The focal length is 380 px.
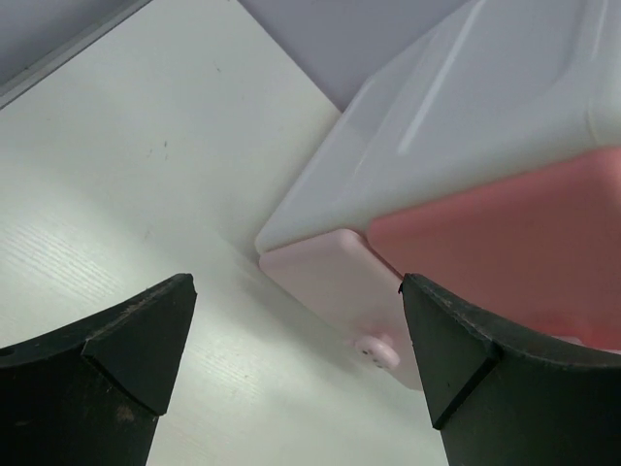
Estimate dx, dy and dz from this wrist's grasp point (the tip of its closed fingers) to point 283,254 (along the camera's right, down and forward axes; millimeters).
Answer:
(-27, 2, 271)

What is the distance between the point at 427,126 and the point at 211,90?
0.387 metres

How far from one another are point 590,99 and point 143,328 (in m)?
0.217

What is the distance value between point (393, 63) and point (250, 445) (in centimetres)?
59.3

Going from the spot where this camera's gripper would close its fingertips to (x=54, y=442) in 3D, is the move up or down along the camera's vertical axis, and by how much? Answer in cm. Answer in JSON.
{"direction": "down", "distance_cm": 2.2}

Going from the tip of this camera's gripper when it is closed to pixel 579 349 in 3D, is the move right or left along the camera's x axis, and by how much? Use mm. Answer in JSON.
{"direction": "right", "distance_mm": 58}

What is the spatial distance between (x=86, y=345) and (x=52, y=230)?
435 millimetres

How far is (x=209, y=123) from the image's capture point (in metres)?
0.565

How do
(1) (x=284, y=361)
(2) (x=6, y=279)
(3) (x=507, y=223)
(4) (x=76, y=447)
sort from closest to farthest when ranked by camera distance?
(4) (x=76, y=447) < (3) (x=507, y=223) < (2) (x=6, y=279) < (1) (x=284, y=361)

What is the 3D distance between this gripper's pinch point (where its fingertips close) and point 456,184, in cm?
13.9

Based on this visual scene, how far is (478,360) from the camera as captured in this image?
83 mm

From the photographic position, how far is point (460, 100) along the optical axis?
0.295 m

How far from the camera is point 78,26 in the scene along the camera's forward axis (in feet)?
1.606

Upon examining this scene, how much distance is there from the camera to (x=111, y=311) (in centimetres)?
10.2

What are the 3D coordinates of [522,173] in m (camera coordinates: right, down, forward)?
(0.113, -0.035, 0.203)

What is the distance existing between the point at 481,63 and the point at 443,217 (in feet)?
0.538

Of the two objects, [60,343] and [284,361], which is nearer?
[60,343]

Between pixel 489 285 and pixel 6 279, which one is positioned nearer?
pixel 489 285

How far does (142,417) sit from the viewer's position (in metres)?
0.104

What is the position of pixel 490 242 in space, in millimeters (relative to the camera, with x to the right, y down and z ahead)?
(110, 2, 234)

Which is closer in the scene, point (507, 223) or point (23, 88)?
point (507, 223)

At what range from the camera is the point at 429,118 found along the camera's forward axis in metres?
0.321

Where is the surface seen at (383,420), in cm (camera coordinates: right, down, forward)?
(12.1, 31.2, 64.7)

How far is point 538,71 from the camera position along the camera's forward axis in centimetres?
23.6

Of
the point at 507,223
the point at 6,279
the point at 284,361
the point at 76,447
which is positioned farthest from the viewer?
the point at 284,361

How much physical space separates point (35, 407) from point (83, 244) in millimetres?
445

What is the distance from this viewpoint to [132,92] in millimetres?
510
